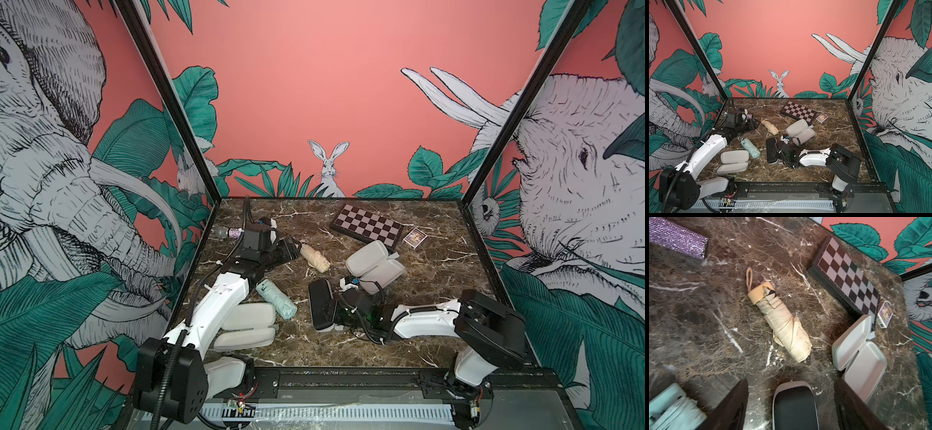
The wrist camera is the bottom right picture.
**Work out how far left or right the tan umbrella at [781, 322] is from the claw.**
Left by 0.6 in

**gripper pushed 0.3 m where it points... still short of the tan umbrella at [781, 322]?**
No

